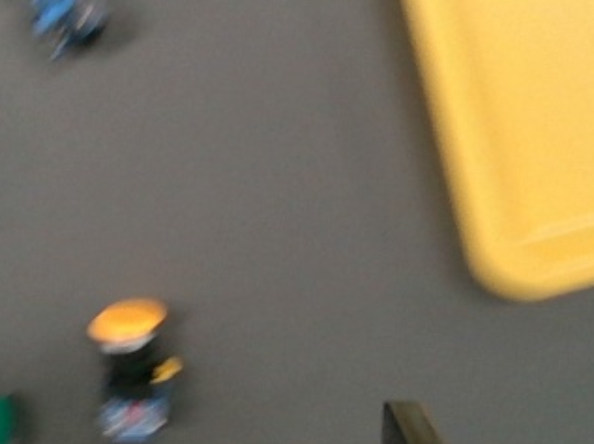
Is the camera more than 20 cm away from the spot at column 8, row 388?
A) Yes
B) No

A

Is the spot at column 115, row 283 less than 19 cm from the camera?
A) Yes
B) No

B

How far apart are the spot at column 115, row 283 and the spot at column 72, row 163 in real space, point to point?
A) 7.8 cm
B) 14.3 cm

A

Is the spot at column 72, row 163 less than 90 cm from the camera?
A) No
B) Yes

B

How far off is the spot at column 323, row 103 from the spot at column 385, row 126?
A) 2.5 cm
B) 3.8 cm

B

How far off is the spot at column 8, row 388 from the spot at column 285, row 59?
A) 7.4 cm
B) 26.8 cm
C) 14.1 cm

B

